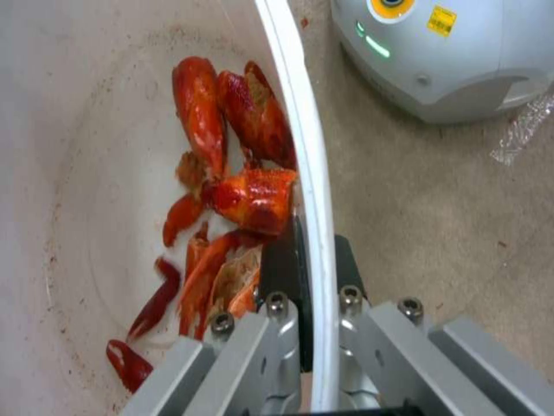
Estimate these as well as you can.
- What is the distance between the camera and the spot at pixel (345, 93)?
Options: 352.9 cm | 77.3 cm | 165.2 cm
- 77.3 cm
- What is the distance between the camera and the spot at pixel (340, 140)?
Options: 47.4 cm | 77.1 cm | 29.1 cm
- 77.1 cm
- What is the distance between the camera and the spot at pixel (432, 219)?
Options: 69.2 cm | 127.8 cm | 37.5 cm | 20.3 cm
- 69.2 cm
